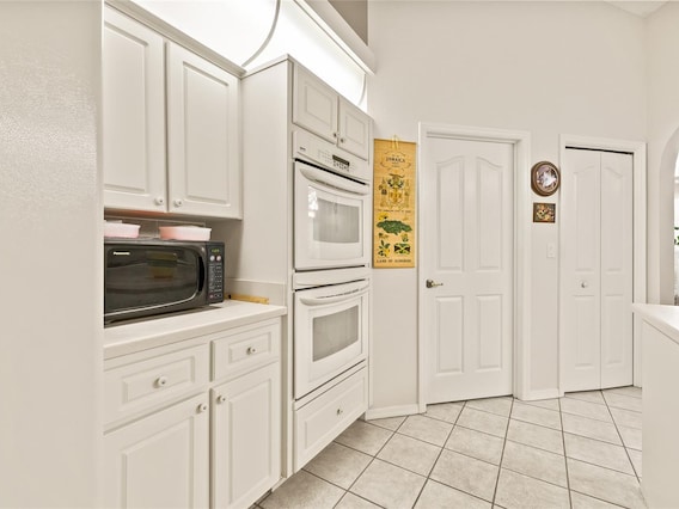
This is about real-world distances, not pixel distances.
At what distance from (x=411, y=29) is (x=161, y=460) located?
2.94 m

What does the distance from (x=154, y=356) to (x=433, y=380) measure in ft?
7.18

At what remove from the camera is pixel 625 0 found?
112 inches

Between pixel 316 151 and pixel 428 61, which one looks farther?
pixel 428 61

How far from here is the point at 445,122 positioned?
2.61 meters

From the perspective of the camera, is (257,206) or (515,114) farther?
(515,114)

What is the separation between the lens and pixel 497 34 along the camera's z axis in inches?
106

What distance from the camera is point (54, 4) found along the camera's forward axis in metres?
0.40

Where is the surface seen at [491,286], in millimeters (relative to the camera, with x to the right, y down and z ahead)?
(1229, 255, 2788)

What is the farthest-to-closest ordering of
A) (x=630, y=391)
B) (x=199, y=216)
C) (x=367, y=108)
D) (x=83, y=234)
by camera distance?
1. (x=630, y=391)
2. (x=367, y=108)
3. (x=199, y=216)
4. (x=83, y=234)

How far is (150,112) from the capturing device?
1378 millimetres

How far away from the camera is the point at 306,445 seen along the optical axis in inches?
66.3

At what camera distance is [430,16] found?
2.56 metres

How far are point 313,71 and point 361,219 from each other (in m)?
0.96

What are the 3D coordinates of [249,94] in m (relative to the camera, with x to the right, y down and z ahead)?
(-0.46, -0.81, 1.75)

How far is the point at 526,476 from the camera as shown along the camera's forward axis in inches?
71.2

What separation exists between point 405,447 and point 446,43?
2.83m

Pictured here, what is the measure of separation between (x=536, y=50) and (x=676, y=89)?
115 cm

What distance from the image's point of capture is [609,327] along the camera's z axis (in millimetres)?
2996

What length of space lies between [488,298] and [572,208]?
1.03m

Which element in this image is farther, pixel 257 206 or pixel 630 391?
pixel 630 391

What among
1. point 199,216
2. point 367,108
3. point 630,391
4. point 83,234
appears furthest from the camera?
point 630,391

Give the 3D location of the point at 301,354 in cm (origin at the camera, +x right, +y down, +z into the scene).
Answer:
(-18, 48, 164)
